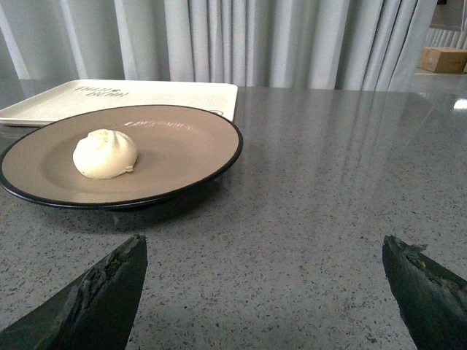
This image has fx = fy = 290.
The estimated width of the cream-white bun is 5.8 centimetres.
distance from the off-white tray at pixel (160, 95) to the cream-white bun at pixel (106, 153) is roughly 38.1 centimetres
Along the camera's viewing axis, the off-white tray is 60.9 centimetres out.
